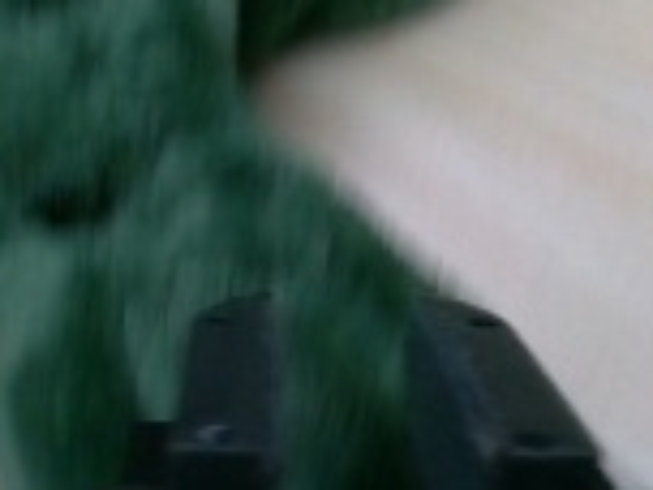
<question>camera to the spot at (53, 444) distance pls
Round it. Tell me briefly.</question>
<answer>Estimated at 0.10 metres.</answer>
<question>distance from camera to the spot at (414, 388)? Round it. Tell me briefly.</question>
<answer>0.09 metres.</answer>
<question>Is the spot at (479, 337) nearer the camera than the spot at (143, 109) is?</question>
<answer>Yep</answer>
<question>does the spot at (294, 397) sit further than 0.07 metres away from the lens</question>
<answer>Yep</answer>
